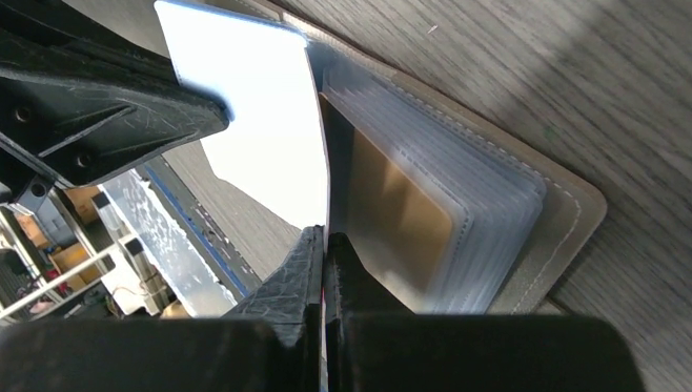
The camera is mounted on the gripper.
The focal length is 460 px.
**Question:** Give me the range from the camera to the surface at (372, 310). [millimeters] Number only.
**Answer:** 84

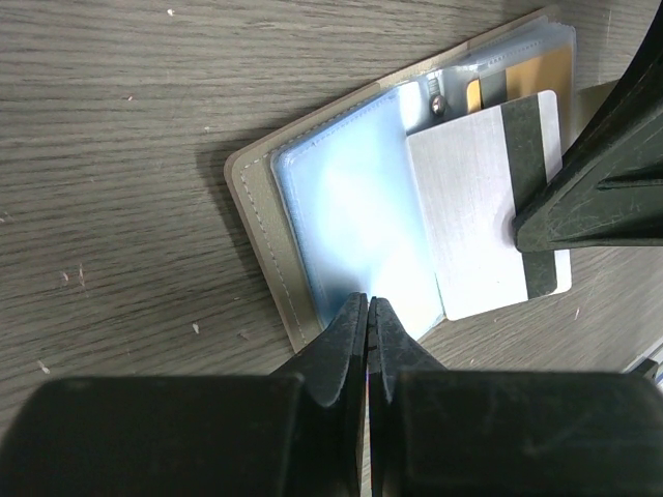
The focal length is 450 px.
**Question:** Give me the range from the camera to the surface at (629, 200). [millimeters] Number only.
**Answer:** 145

